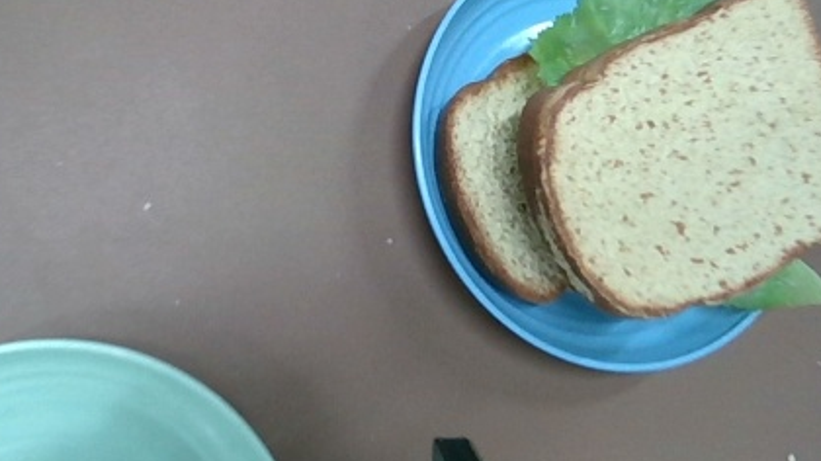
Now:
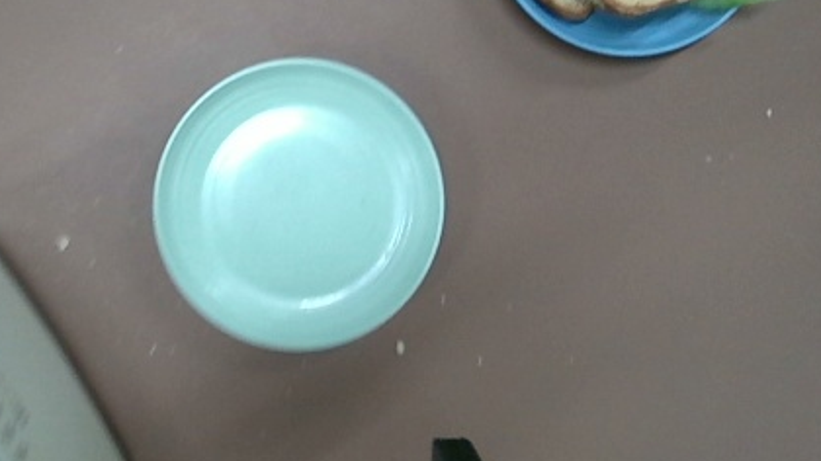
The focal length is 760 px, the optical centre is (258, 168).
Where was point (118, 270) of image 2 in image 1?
out of view
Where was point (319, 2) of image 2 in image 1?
[128, 231]
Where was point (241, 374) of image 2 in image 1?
out of view
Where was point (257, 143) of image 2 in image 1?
out of view
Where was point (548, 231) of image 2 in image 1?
out of view
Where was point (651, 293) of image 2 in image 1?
out of view
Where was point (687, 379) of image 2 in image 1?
out of view
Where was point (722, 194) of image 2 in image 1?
out of view
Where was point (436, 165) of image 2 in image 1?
out of view
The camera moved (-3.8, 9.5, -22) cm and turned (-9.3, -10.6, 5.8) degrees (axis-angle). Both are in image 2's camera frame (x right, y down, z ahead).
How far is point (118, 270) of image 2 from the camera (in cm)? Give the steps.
Same point in image 1: out of view, so can't triangulate
Depth ≈ 54.4 cm
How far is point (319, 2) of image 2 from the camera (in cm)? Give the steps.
Same point in image 1: (128, 231)
Lens distortion: small
Corrected for the turn = (128, 231) rotated by (9.3, 10.6, -5.8) degrees = (271, 113)
Disparity in y = 113 − 2 = 111 px
Pixels from centre = 113 − 168 = -55 px
Depth = (focal length × move down − pixels from centre × move ahead) ÷ disparity = (760 × 9.5 − (-55) × (-22)) ÷ 111 = (7220 − 1210) ÷ 111 = 6010 ÷ 111 = 54.1 cm
